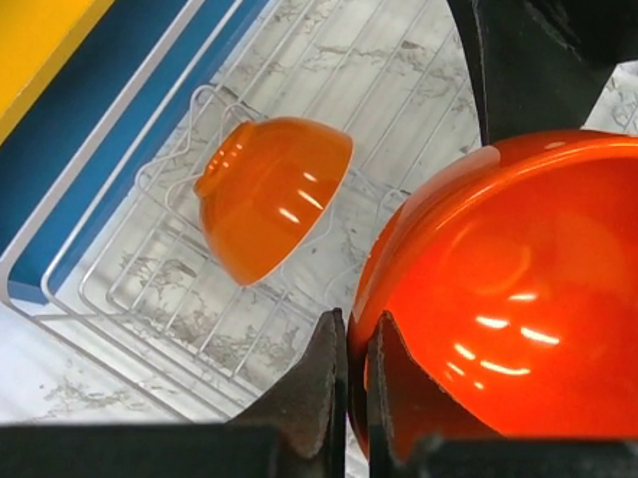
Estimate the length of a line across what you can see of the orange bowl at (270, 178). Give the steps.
Actual span ~ 9.8 cm
Edge pixels: (215, 255), (314, 123)
Apparent span = sqrt((314 - 215)**2 + (255 - 123)**2) = 165 px
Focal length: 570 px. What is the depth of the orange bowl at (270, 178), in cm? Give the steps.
Depth = focal length * actual span / apparent span = 570 * 9.8 / 165 = 33.9 cm
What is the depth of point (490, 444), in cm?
3.4
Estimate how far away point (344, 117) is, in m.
0.448
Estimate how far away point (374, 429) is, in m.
0.075
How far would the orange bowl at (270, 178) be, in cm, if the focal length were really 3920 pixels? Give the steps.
Depth = focal length * actual span / apparent span = 3920 * 9.8 / 165 = 232.8 cm
